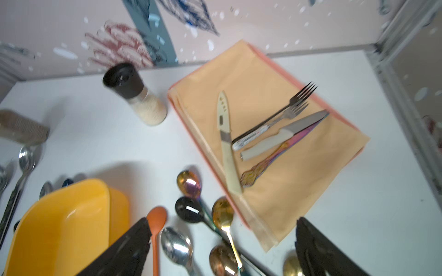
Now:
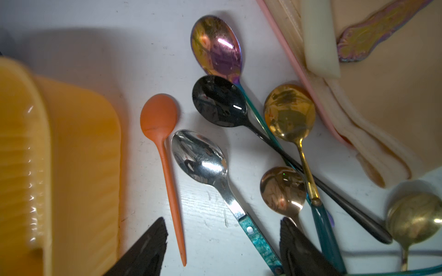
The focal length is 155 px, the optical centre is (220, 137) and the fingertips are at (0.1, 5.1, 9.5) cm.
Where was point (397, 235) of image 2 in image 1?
out of view
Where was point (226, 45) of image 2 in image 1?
[192, 183]
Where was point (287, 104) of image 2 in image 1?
[224, 208]
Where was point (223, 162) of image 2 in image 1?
[189, 246]
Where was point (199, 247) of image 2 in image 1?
out of view
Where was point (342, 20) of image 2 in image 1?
[241, 169]
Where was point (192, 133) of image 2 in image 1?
[173, 228]
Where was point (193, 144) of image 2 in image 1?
[173, 236]
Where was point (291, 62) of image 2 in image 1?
[222, 188]
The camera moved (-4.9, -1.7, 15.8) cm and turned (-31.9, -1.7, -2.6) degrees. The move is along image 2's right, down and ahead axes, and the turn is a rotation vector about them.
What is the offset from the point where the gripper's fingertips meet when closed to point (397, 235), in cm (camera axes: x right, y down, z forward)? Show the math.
In image 1: out of view, so can't triangulate
Estimated depth ≈ 12.7 cm
Right of the camera ≈ 14.6 cm
Down from the camera ≈ 7.6 cm
From the fingertips = (right, down, depth) − fingertips = (14.6, 7.6, 12.7) − (0.1, 5.1, 9.5) = (14.5, 2.5, 3.2) cm
Would the fingertips close on that exact spot? no
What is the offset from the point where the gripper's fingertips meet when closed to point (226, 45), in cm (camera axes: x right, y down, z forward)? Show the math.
In image 1: (192, 183)
Lens distortion: small, but non-square pixels can throw off triangulation
Estimated depth ≈ 12.9 cm
Right of the camera ≈ 0.5 cm
Down from the camera ≈ -7.1 cm
From the fingertips = (right, down, depth) − fingertips = (0.5, -7.1, 12.9) − (0.1, 5.1, 9.5) = (0.4, -12.2, 3.4) cm
Would the fingertips close on that exact spot? no
